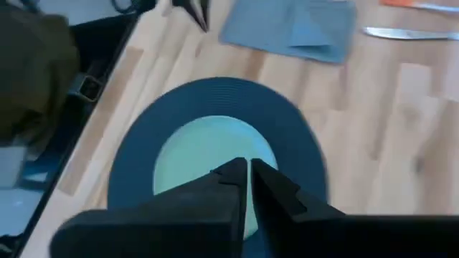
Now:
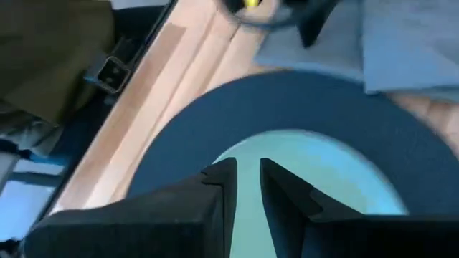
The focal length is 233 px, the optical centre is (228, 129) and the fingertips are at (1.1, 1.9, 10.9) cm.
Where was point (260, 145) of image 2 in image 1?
[198, 126]
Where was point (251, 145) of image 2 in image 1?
[192, 127]
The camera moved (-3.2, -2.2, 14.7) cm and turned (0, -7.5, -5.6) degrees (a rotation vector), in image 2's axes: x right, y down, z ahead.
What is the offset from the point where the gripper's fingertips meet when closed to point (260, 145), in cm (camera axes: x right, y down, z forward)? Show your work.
In image 1: (198, 126)
Lens distortion: small
Without the rotation = (198, 126) rotated by (0, 7.5, 5.6) degrees = (229, 125)
Shift in x = 229 - 260 = -31 px
Pixels from centre = 229 - 228 = 1 px
Depth = (focal length * move right - pixels from centre * move ahead) / shift = (233 * (-3.2) - 1 * 14.7) / (-31) = (-745.6 - 14.7) / (-31) = -760.3 / (-31) = 24.5 cm
Right of the camera = (x - centre x) * depth / focal length = (260 - 228) * 24.5 / 233 = 3.4 cm
Down from the camera = (y - centre y) * depth / focal length = (145 - 129) * 24.5 / 233 = 1.7 cm
Offset = (right, down, depth) - fingertips = (3.4, 1.7, 24.5) - (1.1, 1.9, 10.9) = (2.3, -0.2, 13.6) cm
Between the fingers? no
